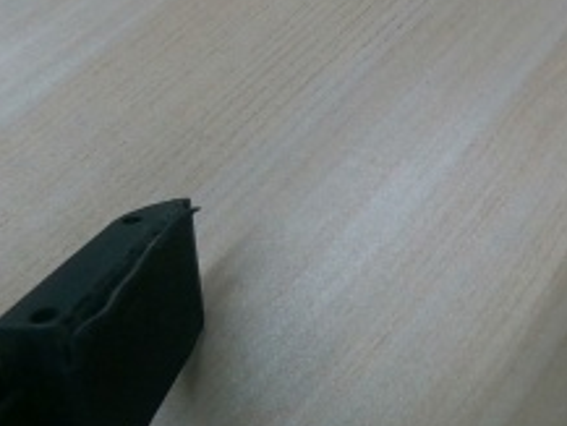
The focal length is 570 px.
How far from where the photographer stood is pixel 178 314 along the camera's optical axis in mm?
88

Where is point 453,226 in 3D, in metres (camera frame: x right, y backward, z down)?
(0.035, -0.114, 0.003)

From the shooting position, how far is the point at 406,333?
0.105 m

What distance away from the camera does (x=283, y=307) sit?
11.2 cm

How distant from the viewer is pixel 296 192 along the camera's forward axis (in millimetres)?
123

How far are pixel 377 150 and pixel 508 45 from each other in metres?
0.045

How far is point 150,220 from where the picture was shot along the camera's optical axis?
3.41 inches

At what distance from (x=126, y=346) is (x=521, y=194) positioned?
0.269 feet

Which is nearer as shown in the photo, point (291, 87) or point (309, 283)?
point (309, 283)

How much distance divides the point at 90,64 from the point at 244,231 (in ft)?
0.204

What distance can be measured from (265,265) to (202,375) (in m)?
0.023

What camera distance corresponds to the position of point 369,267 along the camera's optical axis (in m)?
0.112

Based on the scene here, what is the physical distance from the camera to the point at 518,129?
0.122m

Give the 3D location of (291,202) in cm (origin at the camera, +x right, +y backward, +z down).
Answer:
(0.2, -12.2, -0.2)

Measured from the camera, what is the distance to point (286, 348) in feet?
0.354

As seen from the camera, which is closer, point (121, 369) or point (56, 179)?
point (121, 369)

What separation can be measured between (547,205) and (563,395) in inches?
1.52

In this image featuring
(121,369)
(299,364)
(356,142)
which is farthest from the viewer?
(356,142)

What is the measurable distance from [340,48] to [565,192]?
2.53 inches

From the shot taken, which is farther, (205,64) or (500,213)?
(205,64)

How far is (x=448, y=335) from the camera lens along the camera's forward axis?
0.104 metres

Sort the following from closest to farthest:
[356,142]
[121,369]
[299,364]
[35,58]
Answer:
[121,369] < [299,364] < [356,142] < [35,58]

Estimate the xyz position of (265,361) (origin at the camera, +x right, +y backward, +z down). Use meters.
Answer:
(-0.003, -0.107, 0.027)
